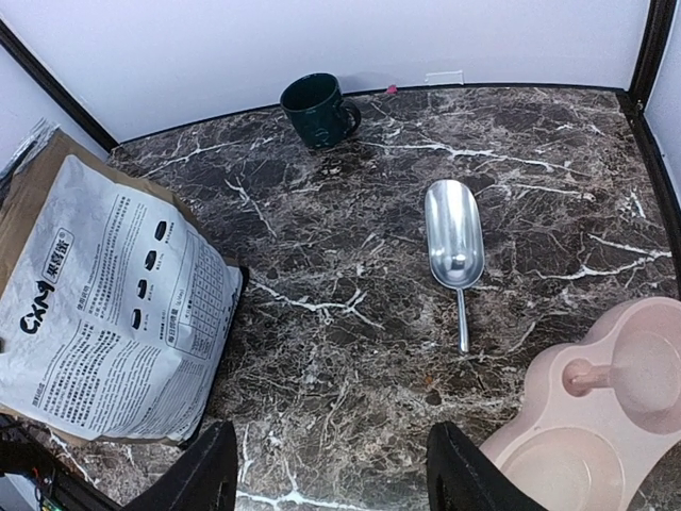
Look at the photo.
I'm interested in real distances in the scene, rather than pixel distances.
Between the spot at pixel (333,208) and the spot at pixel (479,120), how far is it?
That's roughly 249 mm.

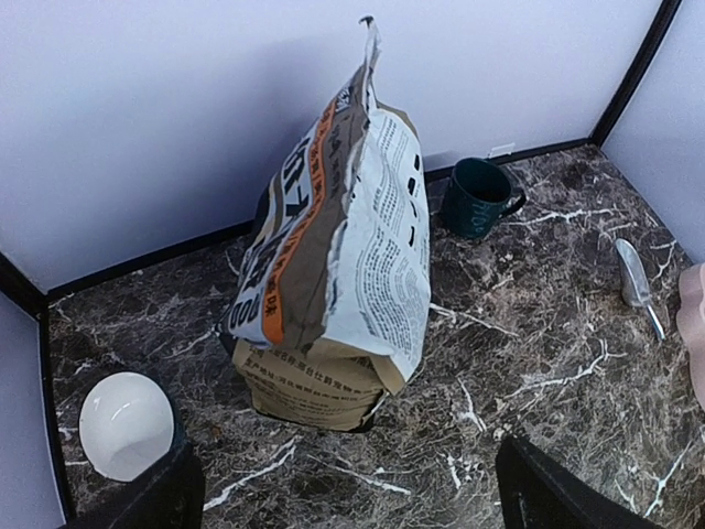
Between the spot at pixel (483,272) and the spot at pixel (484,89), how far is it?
That's roughly 282 mm.

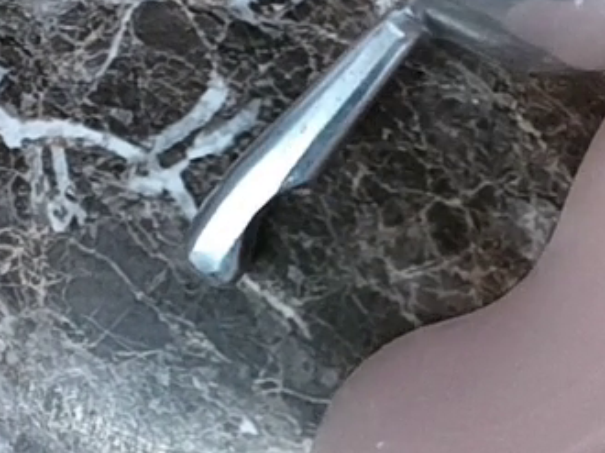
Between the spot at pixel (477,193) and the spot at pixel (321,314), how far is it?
That's roughly 41 mm.

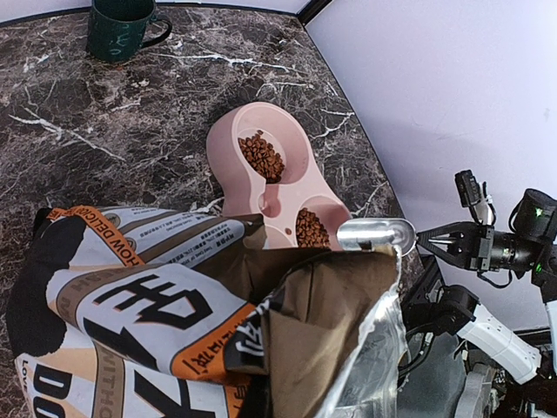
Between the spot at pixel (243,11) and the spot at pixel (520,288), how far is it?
That's roughly 924 mm.

